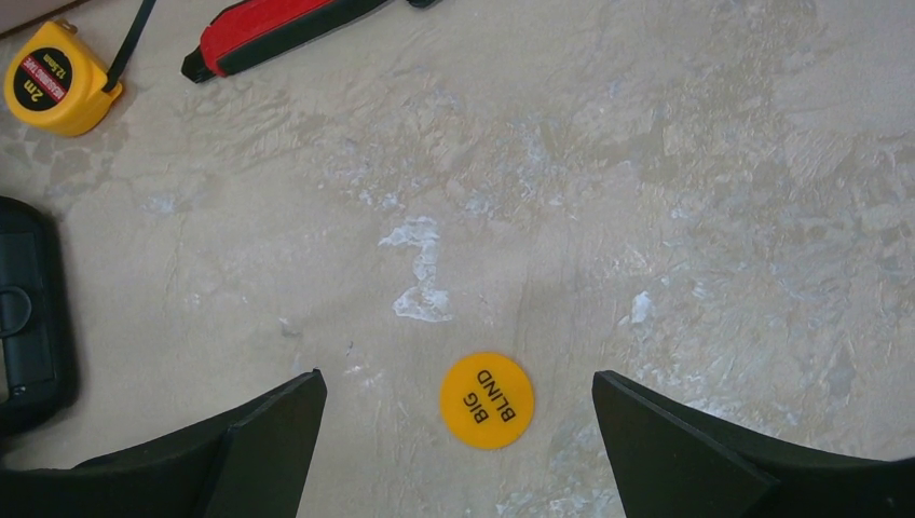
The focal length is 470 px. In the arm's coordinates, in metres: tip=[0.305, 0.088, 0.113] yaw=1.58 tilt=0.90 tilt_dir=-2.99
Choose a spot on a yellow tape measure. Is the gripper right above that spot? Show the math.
Yellow tape measure: pixel (54, 92)
Spot straight below the gripper: (493, 362)
Offset right in the picture ≈ -0.255 m
Offset up in the picture ≈ 0.157 m
Picture right, in the arm's axes = (cos(yaw), sin(yaw)) = (cos(1.58), sin(1.58)) = (-0.009, 1.000)
Picture up, in the arm's axes = (-sin(yaw), cos(yaw)) = (-1.000, -0.009)
Move = offset right · picture right + offset up · picture up = -0.255 · (-0.009, 1.000) + 0.157 · (-1.000, -0.009) = (-0.155, -0.256) m
New position = tip + move = (0.305, 0.088) + (-0.155, -0.256) = (0.150, -0.168) m
Length of the move = √((-0.155)² + (-0.256)²) = 0.299 m
Lined up (within 0.02 m)? 0.299 ≥ 0.02, so no
